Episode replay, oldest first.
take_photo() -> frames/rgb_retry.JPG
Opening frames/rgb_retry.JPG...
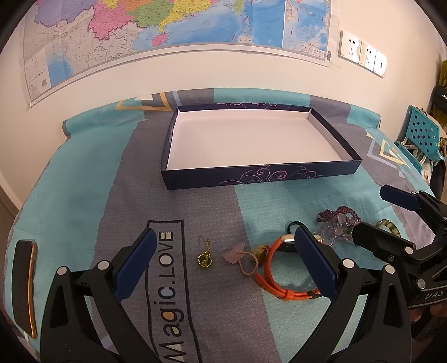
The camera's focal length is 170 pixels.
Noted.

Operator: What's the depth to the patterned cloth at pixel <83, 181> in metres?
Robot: around 0.20 m
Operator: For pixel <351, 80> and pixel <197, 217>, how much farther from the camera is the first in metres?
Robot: around 0.17 m
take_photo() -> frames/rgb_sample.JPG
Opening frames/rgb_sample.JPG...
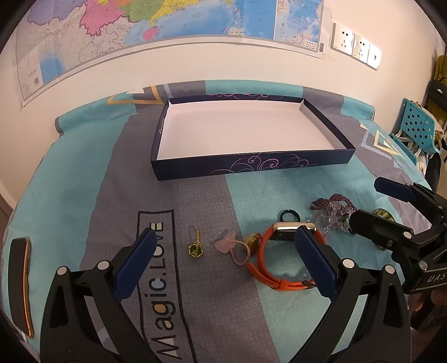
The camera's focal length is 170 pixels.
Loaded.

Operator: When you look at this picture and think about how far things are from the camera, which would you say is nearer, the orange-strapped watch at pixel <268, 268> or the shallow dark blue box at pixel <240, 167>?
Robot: the orange-strapped watch
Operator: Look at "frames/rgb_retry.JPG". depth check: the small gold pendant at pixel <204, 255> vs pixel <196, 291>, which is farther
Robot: the small gold pendant at pixel <204, 255>
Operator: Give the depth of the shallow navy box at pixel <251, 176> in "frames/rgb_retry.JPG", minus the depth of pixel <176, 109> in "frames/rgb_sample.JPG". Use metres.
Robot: -0.10 m
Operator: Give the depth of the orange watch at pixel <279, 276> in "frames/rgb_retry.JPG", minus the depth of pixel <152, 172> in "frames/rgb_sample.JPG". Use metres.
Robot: -0.07 m
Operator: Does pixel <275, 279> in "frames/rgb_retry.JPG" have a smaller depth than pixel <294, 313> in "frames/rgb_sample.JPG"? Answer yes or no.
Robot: no
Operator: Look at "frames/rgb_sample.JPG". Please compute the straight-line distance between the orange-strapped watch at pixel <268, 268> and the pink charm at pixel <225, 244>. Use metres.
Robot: around 0.04 m
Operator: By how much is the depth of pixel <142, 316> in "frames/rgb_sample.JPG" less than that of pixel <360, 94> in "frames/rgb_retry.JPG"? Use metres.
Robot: 0.28 m
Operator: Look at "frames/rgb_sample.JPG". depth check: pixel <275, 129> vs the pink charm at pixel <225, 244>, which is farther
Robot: pixel <275, 129>
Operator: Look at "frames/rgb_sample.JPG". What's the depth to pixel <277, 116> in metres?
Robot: around 0.31 m
